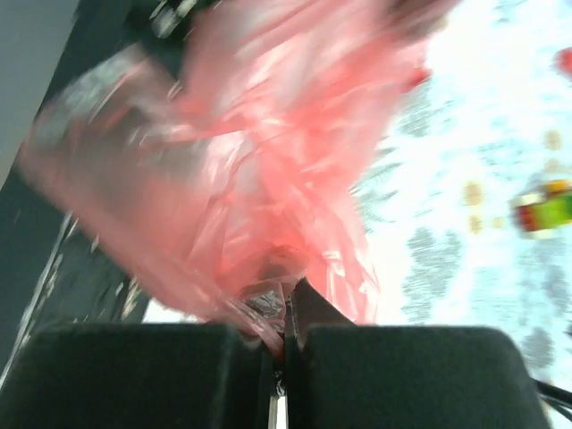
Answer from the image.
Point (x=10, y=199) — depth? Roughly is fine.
approx. 0.30 m
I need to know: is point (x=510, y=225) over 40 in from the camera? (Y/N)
N
